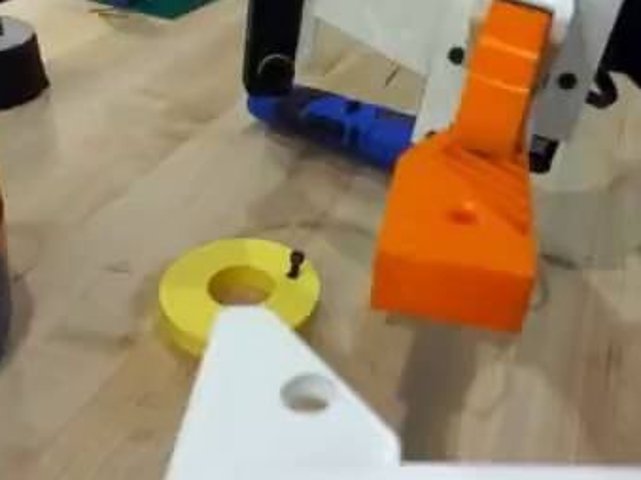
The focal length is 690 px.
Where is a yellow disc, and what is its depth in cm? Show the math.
Pixel: (231, 273)
Opposite edges: (162, 310), (315, 269)
Apparent size = √((315 - 162)² + (310 - 269)²) = 158 px
Actual size ≈ 8.8 cm
Distance from the camera = focal length × actual size / apparent size = 690 × 8.8 / 158 = 38.4 cm
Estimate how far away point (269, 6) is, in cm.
36.6
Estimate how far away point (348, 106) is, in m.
0.535
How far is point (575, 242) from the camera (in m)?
0.487
